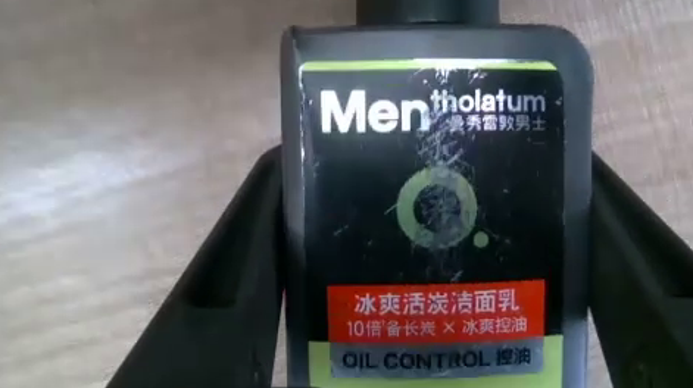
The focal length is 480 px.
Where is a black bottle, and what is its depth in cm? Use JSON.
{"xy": [437, 96], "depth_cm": 9.2}
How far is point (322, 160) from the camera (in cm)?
9.3
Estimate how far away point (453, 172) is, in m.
0.09
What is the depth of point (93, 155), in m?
0.14
